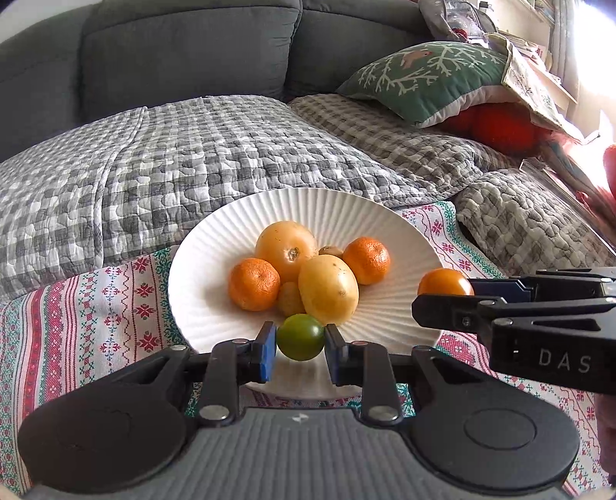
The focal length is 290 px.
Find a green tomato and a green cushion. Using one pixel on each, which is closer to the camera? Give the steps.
Green tomato: pixel (300, 337), depth ≈ 14.1 cm
Green cushion: pixel (426, 82), depth ≈ 36.8 cm
Compare the depths: 14.1 < 36.8
Closer: green tomato
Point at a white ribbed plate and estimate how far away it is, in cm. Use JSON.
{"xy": [206, 316], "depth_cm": 18.2}
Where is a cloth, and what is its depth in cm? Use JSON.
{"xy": [67, 334], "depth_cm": 17.9}
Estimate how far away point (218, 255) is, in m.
0.230
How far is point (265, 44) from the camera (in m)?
0.561
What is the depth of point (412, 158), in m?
0.366
